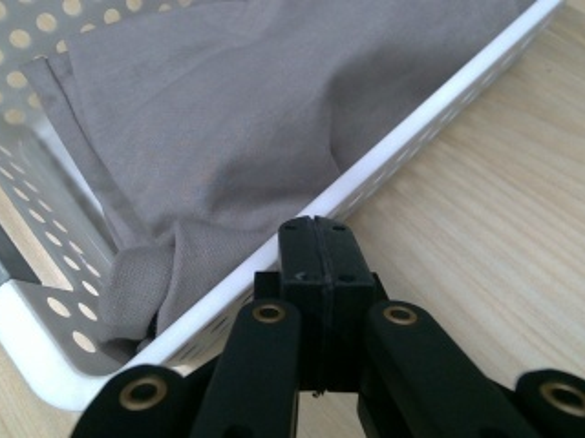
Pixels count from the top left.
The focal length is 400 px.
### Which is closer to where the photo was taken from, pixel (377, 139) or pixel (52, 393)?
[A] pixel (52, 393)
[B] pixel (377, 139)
A

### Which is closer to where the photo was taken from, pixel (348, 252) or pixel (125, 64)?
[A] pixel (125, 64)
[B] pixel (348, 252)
B

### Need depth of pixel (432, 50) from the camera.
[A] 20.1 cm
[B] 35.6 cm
A

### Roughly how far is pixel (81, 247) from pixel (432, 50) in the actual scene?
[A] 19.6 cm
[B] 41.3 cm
A

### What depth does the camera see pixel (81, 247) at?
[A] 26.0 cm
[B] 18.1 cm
B

